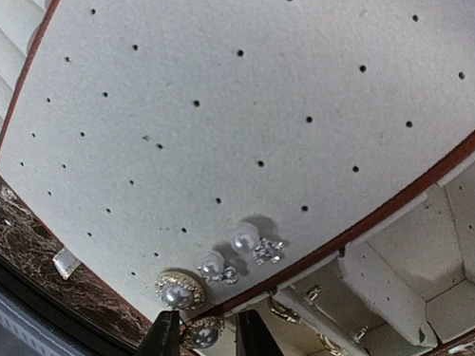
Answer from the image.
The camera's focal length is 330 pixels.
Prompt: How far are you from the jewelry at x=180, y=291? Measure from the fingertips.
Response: 17 mm

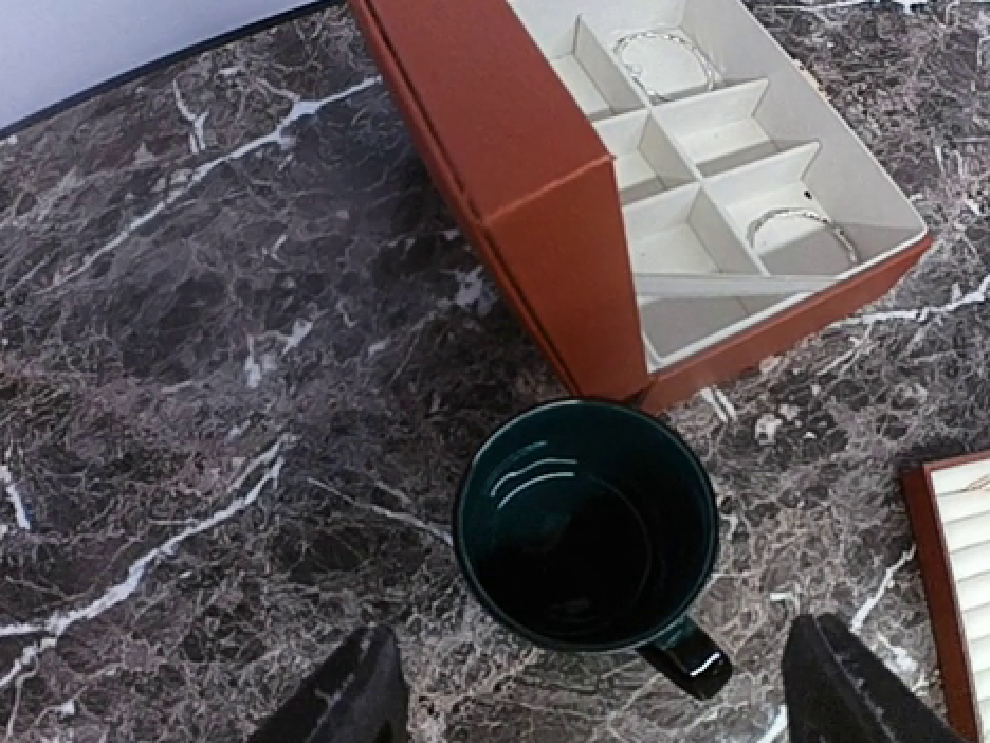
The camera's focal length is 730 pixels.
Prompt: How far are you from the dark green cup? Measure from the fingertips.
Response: 214 mm

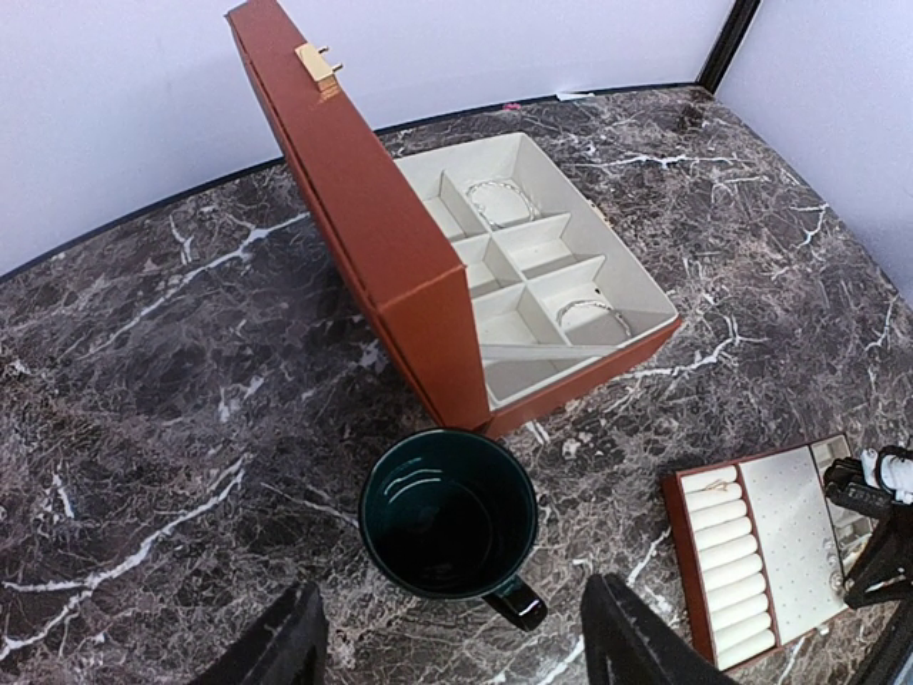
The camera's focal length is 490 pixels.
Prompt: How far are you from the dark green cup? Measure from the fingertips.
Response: 214 mm

